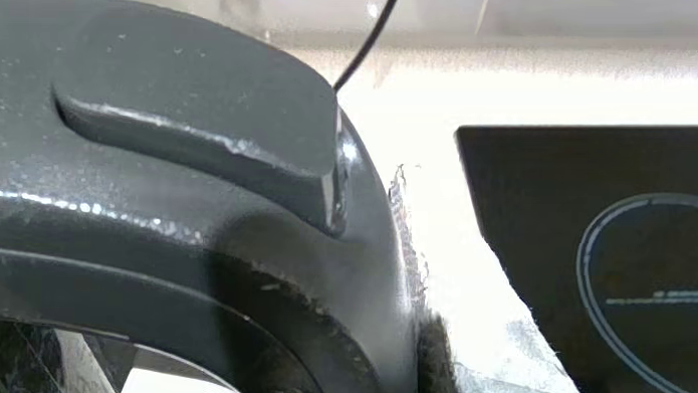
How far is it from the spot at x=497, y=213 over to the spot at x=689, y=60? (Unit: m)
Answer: 0.267 m
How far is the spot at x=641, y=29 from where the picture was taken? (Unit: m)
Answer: 0.620 m
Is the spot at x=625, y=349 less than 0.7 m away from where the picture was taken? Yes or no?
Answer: yes
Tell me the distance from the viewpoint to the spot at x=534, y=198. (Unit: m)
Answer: 0.545 m
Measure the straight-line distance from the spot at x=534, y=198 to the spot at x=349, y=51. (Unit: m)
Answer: 0.204 m
